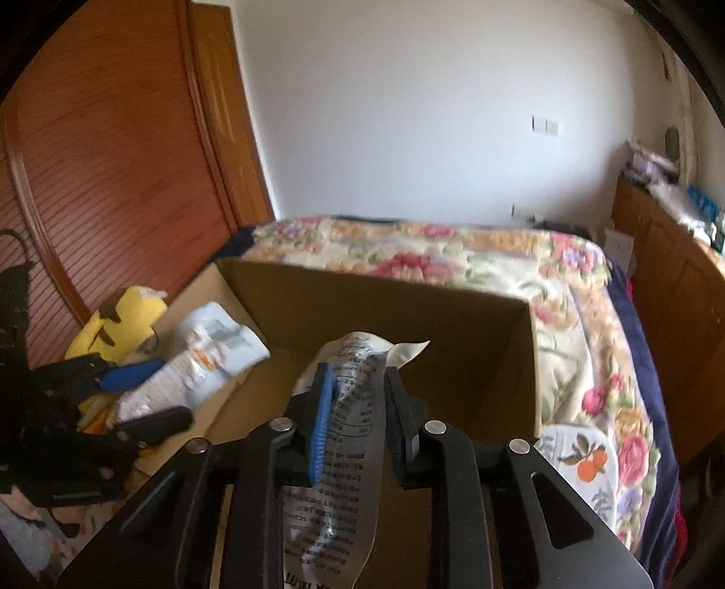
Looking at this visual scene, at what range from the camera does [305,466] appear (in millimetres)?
66

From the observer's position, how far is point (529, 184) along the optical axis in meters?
1.39

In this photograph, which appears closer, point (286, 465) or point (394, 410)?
point (286, 465)

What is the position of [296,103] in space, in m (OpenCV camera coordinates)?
(-0.399, -1.334, 1.516)

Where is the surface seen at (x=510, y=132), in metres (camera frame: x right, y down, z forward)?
(0.918, -0.990, 1.235)

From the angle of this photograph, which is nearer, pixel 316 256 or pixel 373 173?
pixel 316 256

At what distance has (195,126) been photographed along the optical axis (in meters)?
0.74

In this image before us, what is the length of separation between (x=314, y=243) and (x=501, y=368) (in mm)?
919

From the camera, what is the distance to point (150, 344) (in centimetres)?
36.7

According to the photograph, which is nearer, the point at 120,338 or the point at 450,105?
the point at 120,338

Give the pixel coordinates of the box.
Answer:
[381, 313]

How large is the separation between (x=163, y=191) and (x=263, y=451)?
0.96 m

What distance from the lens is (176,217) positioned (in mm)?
775

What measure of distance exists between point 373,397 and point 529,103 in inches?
71.26

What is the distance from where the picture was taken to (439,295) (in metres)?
0.20

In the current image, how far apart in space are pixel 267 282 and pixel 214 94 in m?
1.80

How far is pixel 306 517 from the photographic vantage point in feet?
0.28

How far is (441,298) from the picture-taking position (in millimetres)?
202
